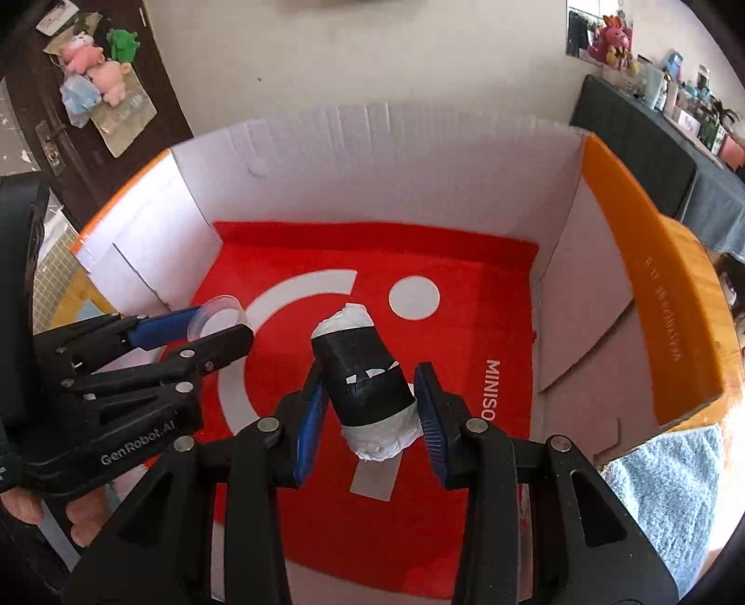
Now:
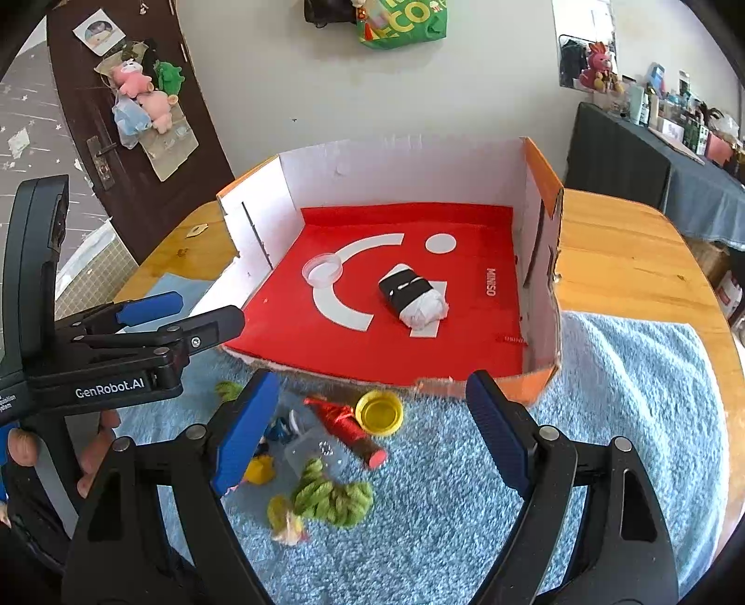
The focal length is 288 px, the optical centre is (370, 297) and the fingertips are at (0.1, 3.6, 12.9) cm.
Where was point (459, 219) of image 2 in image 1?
[449, 255]
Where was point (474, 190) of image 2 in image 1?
[482, 210]
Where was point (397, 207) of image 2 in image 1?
[354, 228]
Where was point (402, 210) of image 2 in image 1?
[361, 232]
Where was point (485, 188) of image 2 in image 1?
[500, 208]
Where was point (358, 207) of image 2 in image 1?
[296, 223]
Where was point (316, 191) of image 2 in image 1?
[231, 199]
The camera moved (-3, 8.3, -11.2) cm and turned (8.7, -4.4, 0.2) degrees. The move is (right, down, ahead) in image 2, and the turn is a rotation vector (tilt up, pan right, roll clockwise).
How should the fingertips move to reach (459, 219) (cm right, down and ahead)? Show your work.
Same point in image 1: (449, 255)
Lens distortion: small
With the camera's turn undone = (449, 255) rotated by (-8.7, 4.4, -0.2) degrees = (472, 298)
Disparity in y = 298 - 219 = 79 px
Pixels from centre = 298 - 297 = 1 px
Depth = (focal length * move down - pixels from centre * move ahead) / disparity = (288 * 8.3 - 1 * (-11.2)) / 79 = (2390.4 - (-11.2)) / 79 = 2401.6 / 79 = 30.4 cm
Right of the camera ~ 9.9 cm
Down from the camera ~ -8.7 cm
From the fingertips = (right, down, depth) - fingertips = (9.9, -8.7, 30.4) - (0.1, 3.6, 12.9) = (9.8, -12.3, 17.5) cm
Between the fingers? no
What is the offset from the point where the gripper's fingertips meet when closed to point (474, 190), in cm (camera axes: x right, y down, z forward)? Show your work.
Same point in image 1: (482, 210)
Lens distortion: too large to triangulate
Depth by eye ~ 27.0 cm
Right of the camera ~ 10.8 cm
Down from the camera ~ -11.1 cm
From the fingertips = (right, down, depth) - fingertips = (10.8, -11.1, 27.0) - (0.1, 3.6, 12.9) = (10.7, -14.7, 14.1) cm
Between the fingers? no
